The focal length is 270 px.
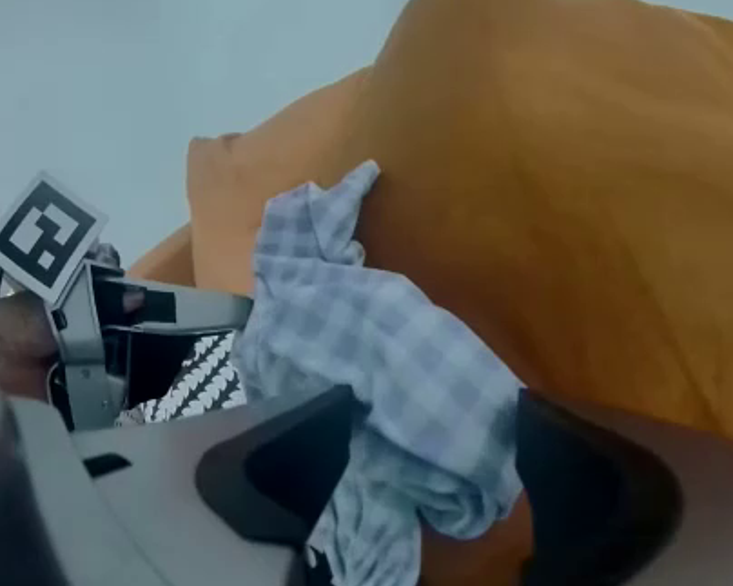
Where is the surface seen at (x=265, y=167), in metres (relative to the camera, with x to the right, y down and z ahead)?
(-0.161, -0.186, 0.394)

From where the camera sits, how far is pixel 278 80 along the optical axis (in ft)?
1.84

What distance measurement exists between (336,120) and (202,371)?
1.461ft

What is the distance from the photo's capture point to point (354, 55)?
404mm

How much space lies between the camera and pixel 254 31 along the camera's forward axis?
0.50 m

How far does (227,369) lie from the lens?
429 mm

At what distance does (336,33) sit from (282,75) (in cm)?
21.3

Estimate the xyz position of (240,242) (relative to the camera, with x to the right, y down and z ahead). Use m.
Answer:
(-0.214, -0.080, 0.452)

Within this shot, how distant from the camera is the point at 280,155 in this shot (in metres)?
0.38

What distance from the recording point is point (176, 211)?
1.06 meters

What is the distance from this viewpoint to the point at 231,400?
1.237 ft

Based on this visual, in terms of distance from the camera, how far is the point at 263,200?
1.329ft

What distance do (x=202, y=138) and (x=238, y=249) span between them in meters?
0.30

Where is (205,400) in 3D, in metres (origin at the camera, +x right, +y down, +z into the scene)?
(-0.243, 0.162, 0.394)

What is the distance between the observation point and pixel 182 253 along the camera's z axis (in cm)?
60.0
